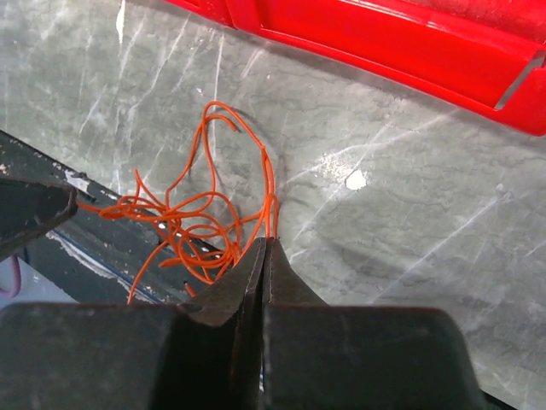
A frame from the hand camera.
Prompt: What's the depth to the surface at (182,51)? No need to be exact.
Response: Approximately 193 millimetres.

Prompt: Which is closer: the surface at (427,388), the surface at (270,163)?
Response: The surface at (427,388).

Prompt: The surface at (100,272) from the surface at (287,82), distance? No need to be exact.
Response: Approximately 217 millimetres.

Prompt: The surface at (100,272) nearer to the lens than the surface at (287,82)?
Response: No.

